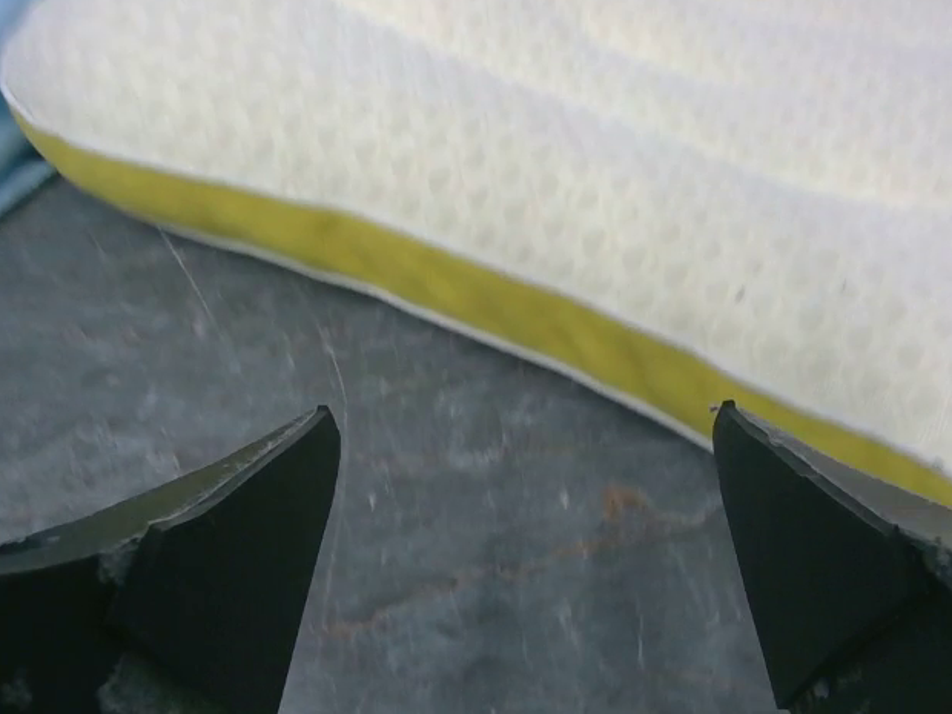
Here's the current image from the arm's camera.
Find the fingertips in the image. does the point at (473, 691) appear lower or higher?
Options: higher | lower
lower
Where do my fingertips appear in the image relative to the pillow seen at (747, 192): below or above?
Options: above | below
below
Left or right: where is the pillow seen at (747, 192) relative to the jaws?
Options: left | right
right
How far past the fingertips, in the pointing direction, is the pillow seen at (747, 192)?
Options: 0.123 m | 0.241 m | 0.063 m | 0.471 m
0.123 m
